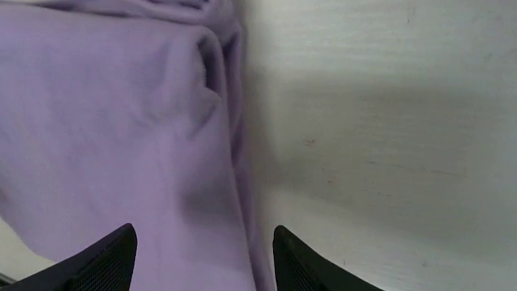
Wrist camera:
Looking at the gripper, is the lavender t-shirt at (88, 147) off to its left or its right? That's left.
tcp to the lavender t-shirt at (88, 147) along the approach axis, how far Estimated 0.050 meters.
